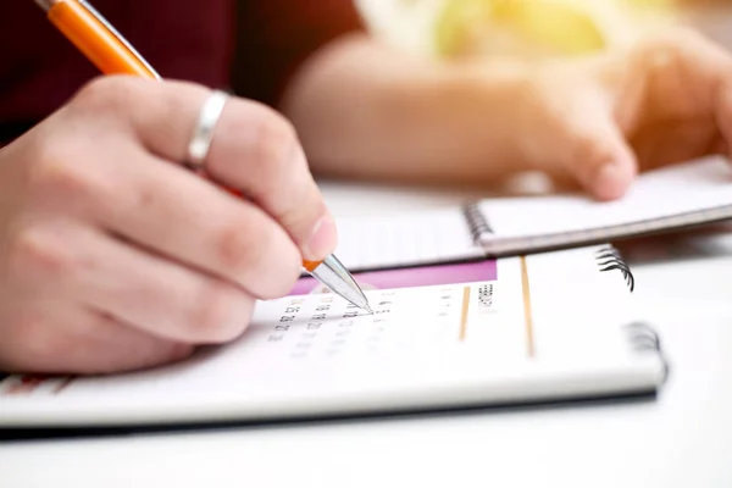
Question: How long does the silver ring seen at 205,128 measure from end to end (cm)? Roughly is fine.
Answer: about 2 cm

Question: What's the depth to the silver ring seen at 205,128 (cm)? Roughly is fine.
Answer: about 28 cm

